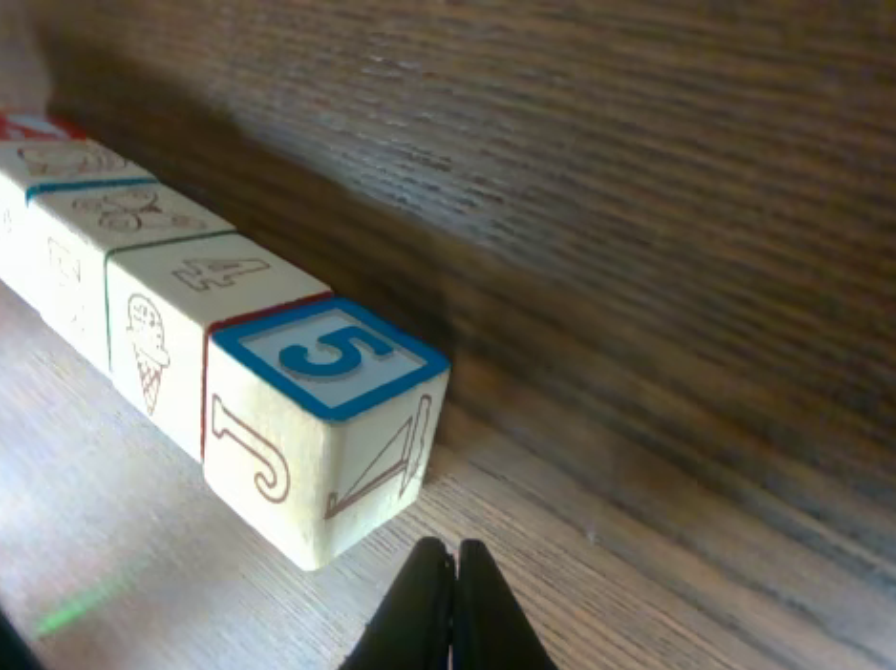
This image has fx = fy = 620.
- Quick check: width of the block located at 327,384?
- Around 3.9 cm across.
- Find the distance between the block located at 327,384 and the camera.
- Estimated at 9.4 cm.
